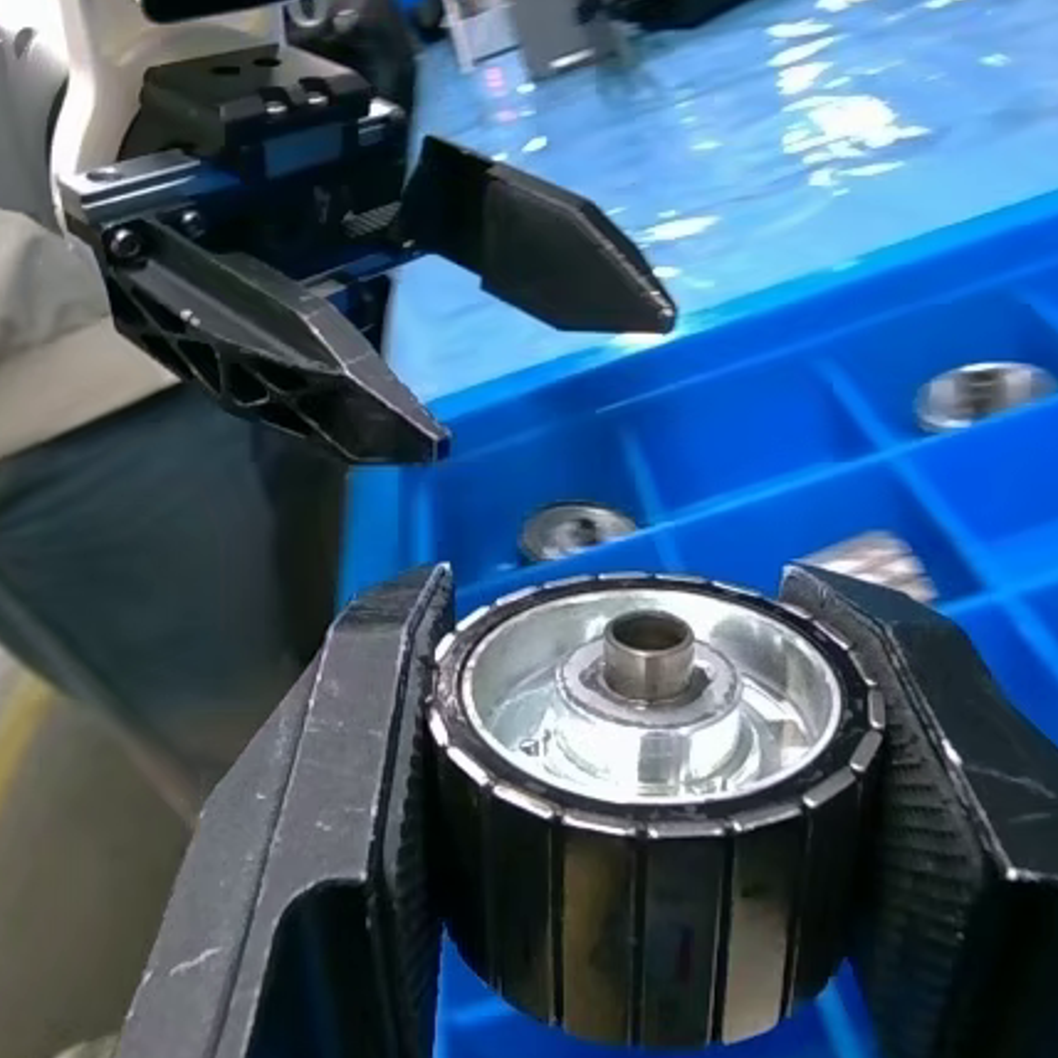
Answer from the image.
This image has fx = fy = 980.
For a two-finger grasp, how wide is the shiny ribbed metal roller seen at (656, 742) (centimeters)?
That'd be about 3.1cm.
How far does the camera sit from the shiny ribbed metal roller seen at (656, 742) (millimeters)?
I'd estimate 70mm.
